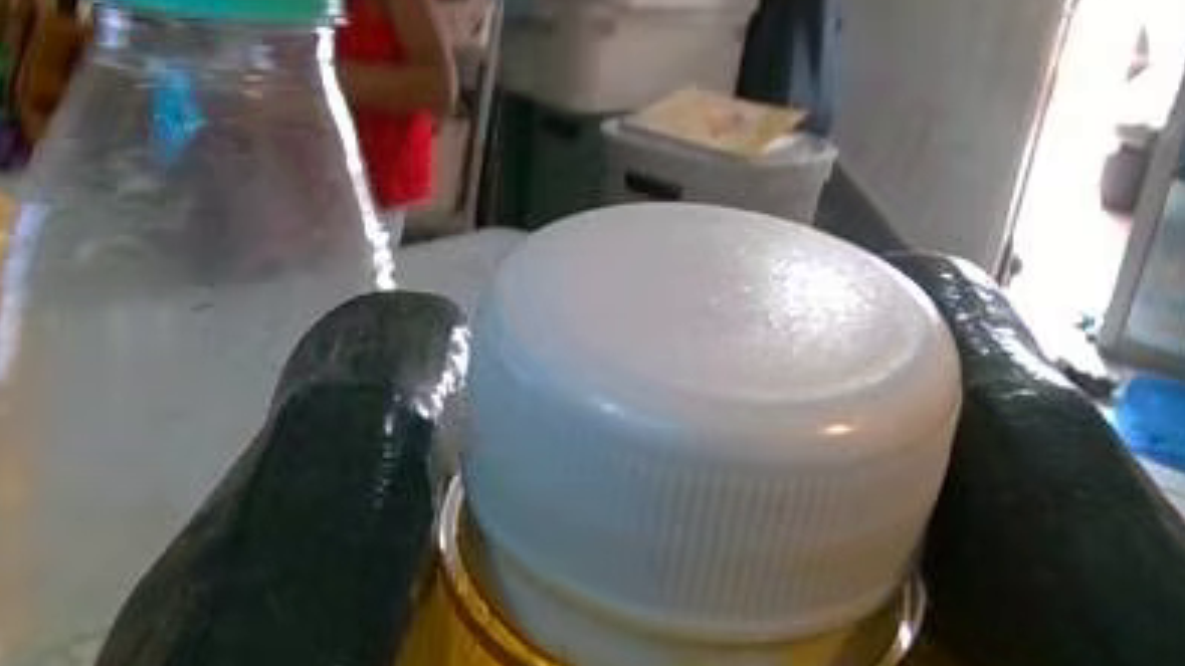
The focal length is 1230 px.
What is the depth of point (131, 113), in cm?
15.0
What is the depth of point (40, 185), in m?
0.16
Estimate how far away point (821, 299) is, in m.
0.07
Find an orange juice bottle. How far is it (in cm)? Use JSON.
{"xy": [716, 396], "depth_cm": 6.2}
